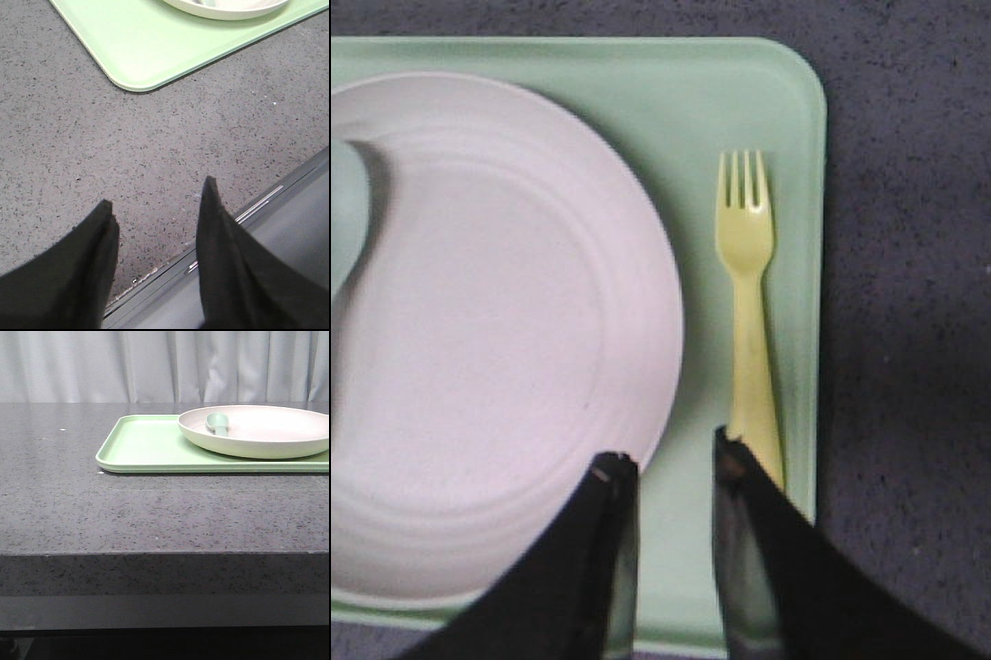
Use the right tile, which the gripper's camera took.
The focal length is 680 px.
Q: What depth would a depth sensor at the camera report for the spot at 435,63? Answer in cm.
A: 31.7 centimeters
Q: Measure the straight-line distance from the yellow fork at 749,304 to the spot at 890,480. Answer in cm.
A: 9.2 centimeters
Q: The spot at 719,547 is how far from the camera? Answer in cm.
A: 10.6 centimeters
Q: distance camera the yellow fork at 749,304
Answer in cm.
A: 29.0 centimeters
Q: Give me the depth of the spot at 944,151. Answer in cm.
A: 29.3 centimeters
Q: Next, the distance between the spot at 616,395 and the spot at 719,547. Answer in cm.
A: 19.1 centimeters
